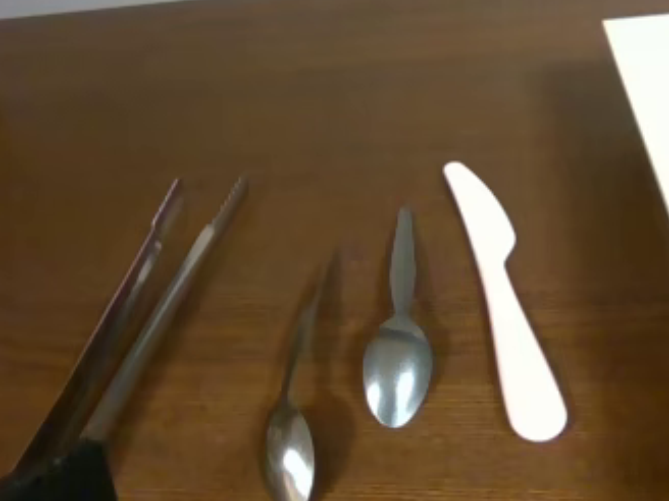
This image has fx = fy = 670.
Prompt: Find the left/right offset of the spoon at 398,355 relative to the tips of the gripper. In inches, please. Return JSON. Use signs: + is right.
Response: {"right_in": -0.5}

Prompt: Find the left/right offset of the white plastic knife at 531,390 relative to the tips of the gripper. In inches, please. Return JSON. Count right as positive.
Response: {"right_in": 1.6}

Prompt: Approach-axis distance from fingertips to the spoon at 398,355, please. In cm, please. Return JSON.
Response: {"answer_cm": 15.1}

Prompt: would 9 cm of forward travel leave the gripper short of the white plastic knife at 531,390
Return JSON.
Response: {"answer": true}

